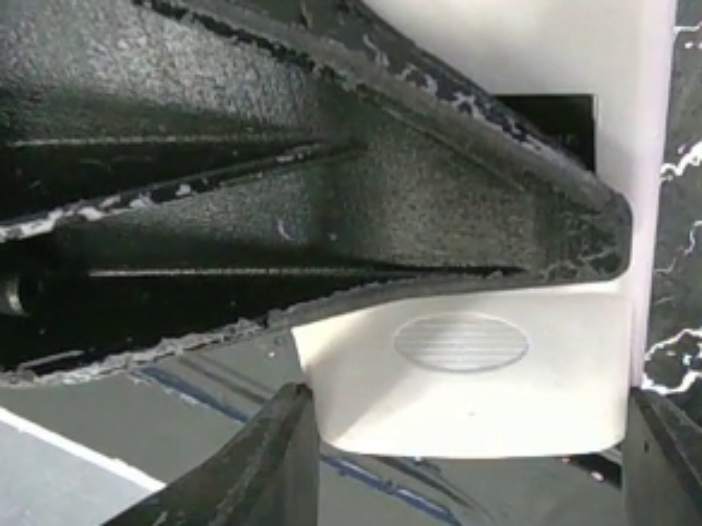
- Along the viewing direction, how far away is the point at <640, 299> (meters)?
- Roughly 0.128 m from the viewpoint.
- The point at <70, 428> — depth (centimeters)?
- Somewhere near 42.4 cm.
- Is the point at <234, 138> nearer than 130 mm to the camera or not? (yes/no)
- yes
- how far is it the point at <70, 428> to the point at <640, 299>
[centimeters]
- Around 34.3 cm.
